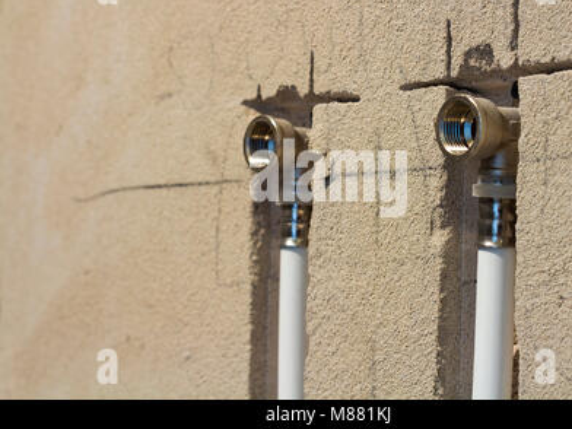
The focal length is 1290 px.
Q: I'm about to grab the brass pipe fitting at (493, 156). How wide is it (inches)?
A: 1 in
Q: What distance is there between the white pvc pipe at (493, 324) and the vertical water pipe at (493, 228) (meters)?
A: 0.04 m
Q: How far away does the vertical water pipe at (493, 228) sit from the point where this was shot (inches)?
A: 21 in
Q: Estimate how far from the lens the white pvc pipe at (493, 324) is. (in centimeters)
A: 53 cm
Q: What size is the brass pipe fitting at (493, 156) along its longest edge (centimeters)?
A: 6 cm
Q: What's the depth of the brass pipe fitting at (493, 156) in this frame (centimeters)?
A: 53 cm
